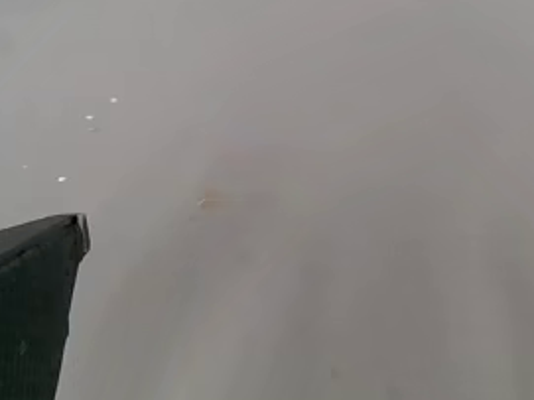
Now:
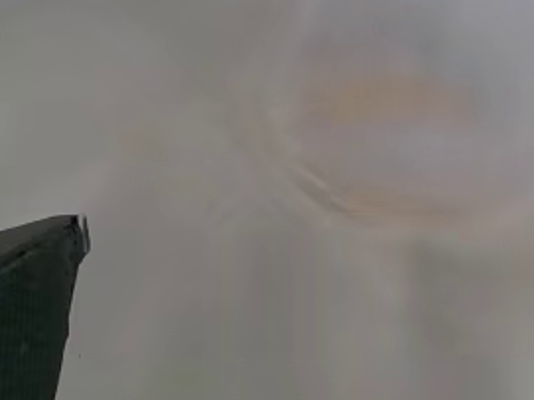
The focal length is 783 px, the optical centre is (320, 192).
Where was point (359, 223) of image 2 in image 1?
[438, 295]
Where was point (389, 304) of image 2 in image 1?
out of view
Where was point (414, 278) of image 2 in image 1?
[494, 373]
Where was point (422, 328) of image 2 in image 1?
out of view
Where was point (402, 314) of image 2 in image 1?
out of view
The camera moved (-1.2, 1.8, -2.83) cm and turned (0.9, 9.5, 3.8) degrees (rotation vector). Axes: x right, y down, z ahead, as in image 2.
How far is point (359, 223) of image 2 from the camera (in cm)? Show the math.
In image 1: (438, 295)
Lens distortion: small
With the camera's turn undone = (438, 295) rotated by (-0.9, -9.5, -3.8) degrees = (314, 303)
Parallax in y = 303 - 223 = 80 px
Pixels from centre = 303 - 192 = 111 px
Depth = (focal length · move down - pixels from centre · move ahead) / parallax = (783 · 1.8 - 111 · (-2.83)) / 80 = (1409.4 - (-314.13)) / 80 = 1723.53 / 80 = 21.5 cm
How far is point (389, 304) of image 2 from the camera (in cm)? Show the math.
In image 1: out of view, so can't triangulate
Depth ≈ 19.3 cm
